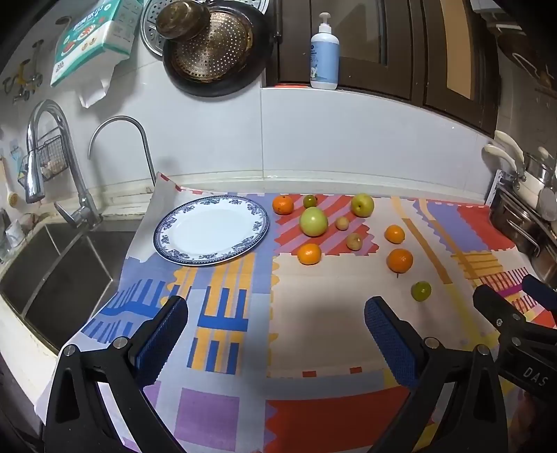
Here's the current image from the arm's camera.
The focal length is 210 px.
Input: From the camera's view, compared with the smooth yellow-orange orange @ (308, 253), is the blue-and-white plate @ (209, 230) right or left? Return JSON.
Output: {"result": "left"}
Input: Is the smooth yellow-orange orange @ (308, 253) too wide to fit in a gripper that opens to 0.06 meters? Return JSON.
Output: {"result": false}
Input: Considering the location of the tangerine @ (283, 205), what displacement along the camera's left/right, up/down and forward/back would the blue-and-white plate @ (209, 230) need to reach it? Measure in meters. Positive means left and up and forward. Return JSON.
Output: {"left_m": -0.139, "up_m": 0.049, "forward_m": 0.026}
